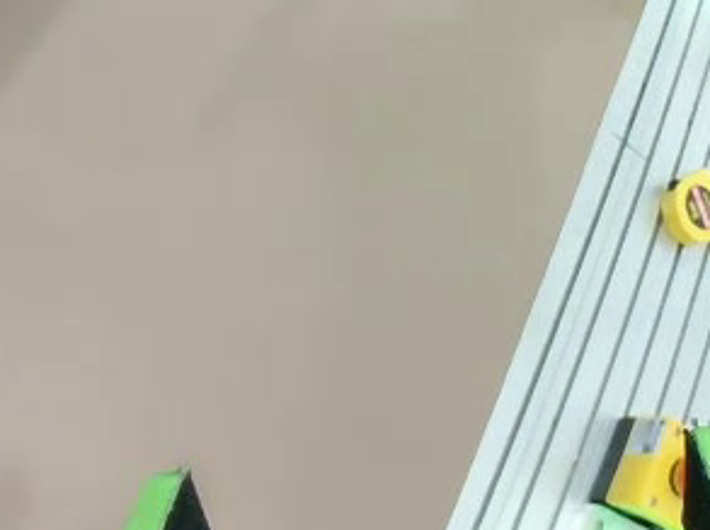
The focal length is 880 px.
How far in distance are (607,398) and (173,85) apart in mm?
423

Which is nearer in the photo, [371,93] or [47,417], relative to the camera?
[47,417]

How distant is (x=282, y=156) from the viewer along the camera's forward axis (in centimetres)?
43.3

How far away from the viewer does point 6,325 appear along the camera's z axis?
36.6 centimetres

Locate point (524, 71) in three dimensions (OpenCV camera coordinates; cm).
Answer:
(10.0, -11.5, 50.6)

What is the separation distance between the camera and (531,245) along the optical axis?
1.596 ft

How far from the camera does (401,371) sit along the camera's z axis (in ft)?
1.444

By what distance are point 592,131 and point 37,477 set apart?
368 mm

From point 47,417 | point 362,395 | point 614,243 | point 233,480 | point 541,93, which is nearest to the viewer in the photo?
point 47,417

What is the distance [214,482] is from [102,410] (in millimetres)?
61

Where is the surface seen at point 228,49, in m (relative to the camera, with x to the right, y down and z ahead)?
(-0.064, -0.107, 0.431)

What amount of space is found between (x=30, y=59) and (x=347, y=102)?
6.44 inches

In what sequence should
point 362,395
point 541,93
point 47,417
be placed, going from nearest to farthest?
point 47,417 → point 362,395 → point 541,93

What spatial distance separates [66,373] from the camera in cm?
37.4

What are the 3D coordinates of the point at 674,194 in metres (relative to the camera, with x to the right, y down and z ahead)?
(0.266, -0.058, 0.700)

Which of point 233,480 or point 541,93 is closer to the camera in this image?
point 233,480

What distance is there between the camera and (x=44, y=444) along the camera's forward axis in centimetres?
36.5

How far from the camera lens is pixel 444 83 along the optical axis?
18.91 inches

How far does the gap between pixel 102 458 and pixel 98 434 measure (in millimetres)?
11

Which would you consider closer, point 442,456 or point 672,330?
point 442,456

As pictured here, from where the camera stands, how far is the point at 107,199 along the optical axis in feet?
1.293

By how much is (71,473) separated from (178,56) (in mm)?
203

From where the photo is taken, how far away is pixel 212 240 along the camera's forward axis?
41.2 cm
